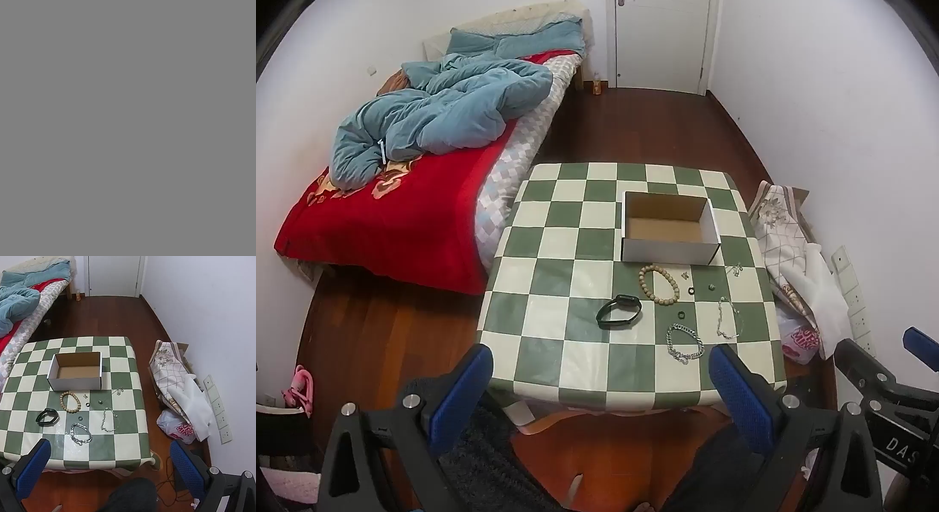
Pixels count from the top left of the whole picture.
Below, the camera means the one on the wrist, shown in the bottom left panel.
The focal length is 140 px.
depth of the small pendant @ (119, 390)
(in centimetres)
50

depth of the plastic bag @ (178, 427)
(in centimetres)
77

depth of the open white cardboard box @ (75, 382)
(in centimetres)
44

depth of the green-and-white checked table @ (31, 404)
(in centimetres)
42

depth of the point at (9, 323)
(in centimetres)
55

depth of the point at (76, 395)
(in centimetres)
47

